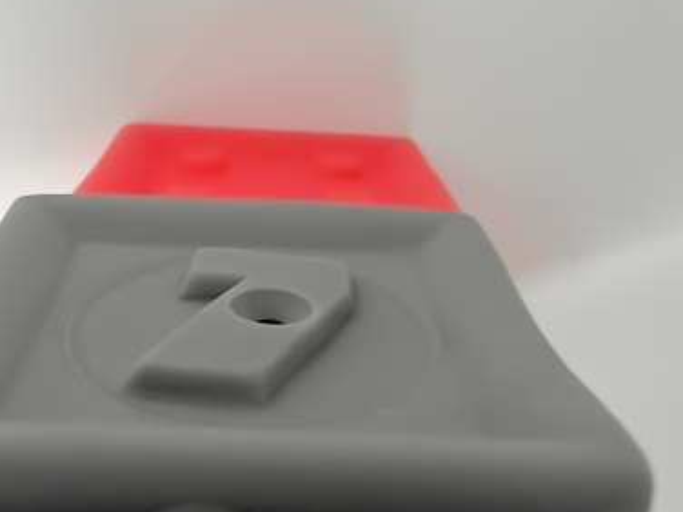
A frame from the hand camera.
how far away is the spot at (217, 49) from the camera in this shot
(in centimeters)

Looks like 16.3 centimeters.

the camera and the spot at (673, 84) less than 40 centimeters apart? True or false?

True.

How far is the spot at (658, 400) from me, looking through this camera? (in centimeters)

Approximately 19.2 centimeters.

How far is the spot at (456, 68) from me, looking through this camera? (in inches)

The depth is 6.6 inches.

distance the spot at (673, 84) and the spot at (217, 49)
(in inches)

Roughly 3.2 inches.

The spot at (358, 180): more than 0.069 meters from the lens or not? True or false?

True.

